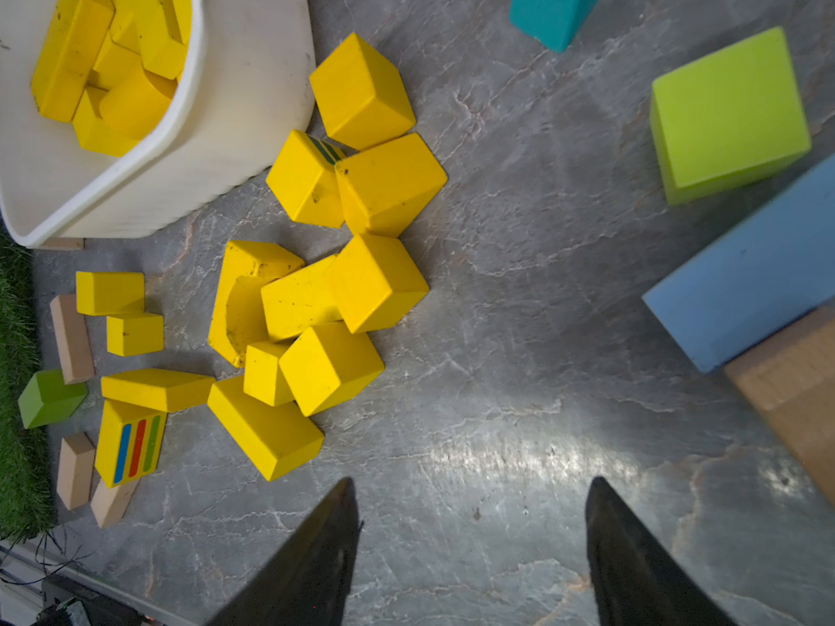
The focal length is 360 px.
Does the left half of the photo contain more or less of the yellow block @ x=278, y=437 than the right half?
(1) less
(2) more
(2) more

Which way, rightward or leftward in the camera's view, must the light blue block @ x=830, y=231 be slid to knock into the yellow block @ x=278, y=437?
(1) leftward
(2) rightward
(1) leftward

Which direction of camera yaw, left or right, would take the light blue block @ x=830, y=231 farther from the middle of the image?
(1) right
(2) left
(2) left

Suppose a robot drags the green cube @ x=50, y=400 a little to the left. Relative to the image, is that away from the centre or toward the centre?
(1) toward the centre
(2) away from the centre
(2) away from the centre

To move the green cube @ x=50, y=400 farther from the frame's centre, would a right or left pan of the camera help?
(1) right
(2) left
(1) right

